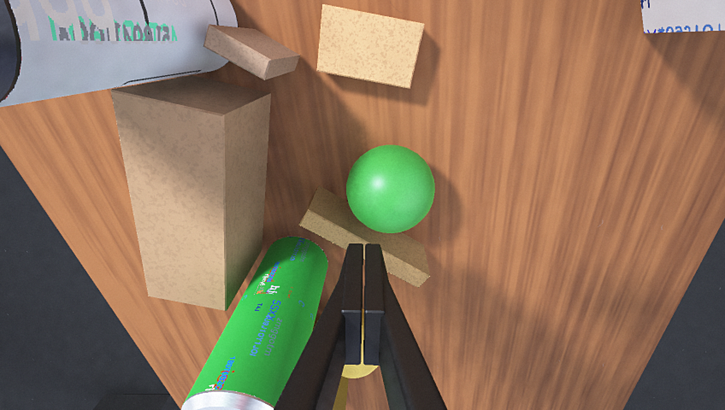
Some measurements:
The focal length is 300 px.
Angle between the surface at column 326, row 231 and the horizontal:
0 deg
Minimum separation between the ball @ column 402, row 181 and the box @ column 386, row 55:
1.3 inches
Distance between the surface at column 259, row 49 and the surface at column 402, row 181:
3.8 inches
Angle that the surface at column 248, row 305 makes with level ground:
89 deg
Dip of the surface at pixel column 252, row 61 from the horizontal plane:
0 deg
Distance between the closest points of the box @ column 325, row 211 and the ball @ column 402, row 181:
0.3 inches
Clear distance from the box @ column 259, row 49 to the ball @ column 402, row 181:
2.5 inches
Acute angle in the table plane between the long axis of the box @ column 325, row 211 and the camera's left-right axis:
32 deg
